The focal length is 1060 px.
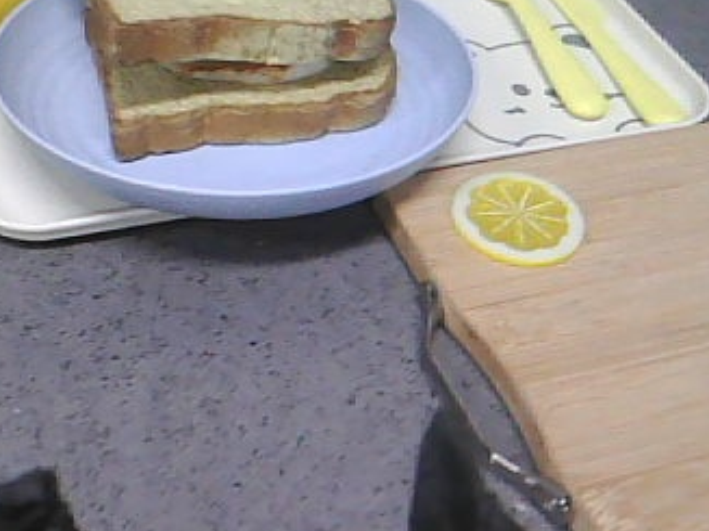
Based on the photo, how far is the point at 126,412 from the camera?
1.283 feet

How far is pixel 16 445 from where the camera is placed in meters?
0.37

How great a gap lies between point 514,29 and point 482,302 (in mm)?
230

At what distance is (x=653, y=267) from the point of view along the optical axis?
1.507 ft

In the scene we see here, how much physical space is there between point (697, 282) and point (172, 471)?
0.758 feet

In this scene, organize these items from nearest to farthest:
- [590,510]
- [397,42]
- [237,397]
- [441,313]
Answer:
[590,510] → [237,397] → [441,313] → [397,42]

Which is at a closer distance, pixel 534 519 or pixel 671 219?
pixel 534 519

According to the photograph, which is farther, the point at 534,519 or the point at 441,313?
the point at 441,313

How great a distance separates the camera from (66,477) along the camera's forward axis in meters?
0.37

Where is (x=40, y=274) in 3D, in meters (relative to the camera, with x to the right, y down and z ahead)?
(-0.131, 0.003, 0.436)

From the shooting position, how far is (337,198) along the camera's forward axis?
42.7 centimetres

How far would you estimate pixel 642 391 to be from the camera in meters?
0.41

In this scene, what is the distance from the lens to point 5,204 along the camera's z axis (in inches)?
17.97

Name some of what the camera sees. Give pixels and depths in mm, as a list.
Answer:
- plate [57, 98]: 502 mm
- sandwich [235, 37]: 449 mm

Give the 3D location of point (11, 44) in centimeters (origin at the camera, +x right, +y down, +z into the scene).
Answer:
(-16.0, -10.4, 49.2)

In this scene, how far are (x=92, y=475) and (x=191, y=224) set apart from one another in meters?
0.14

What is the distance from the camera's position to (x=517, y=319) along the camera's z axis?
1.403 ft

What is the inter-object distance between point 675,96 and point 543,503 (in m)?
0.27
